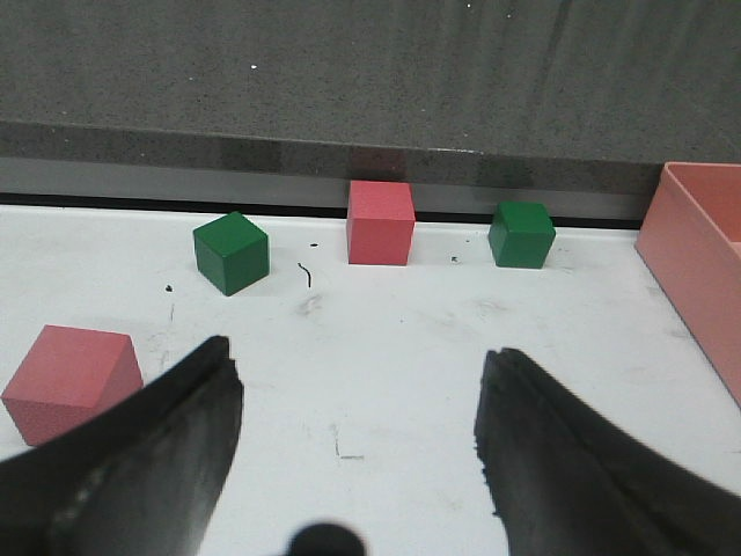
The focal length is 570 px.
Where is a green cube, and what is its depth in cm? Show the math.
Location: (233, 257)
Edge pixels: (199, 270), (265, 233)
Apparent size = √((265 - 199)² + (270 - 233)²) = 76 px
Physical size ≈ 7.2 cm
Depth = focal length · physical size / apparent size = 570 · 7.2 / 76 = 54.0 cm
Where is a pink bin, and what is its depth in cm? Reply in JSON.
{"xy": [688, 243], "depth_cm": 53.8}
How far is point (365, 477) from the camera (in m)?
0.404
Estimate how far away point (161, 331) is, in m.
0.480
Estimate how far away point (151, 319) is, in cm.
49.0
